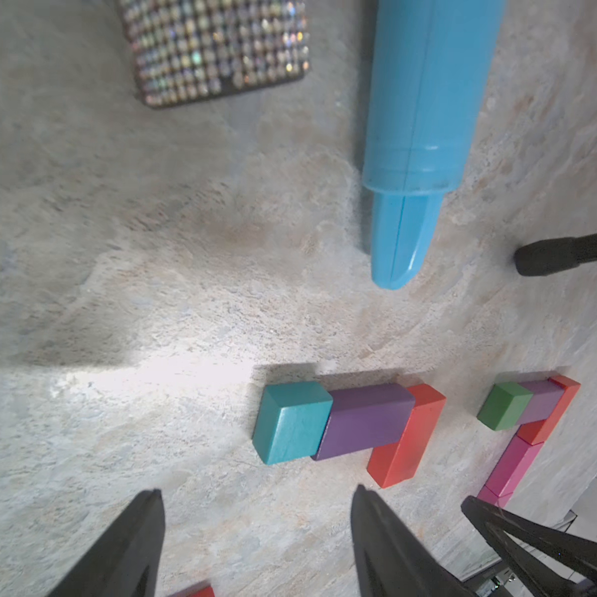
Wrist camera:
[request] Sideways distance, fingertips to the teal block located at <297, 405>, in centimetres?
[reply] 1.5 to the right
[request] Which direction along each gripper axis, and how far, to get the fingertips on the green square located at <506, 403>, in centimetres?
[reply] 17.9 to the right, 7.7 down, 12.5 forward
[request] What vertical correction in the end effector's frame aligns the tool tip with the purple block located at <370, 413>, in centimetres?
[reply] 2.8 down
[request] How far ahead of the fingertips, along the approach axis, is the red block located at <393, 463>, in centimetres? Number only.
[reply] 7.6
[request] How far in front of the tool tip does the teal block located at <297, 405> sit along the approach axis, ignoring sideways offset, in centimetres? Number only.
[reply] 4.6
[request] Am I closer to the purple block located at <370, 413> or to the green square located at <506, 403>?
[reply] purple block
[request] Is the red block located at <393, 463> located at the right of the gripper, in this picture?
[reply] Yes
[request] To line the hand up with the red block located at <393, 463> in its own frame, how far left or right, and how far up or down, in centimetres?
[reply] 7.9 to the right, 7.6 down
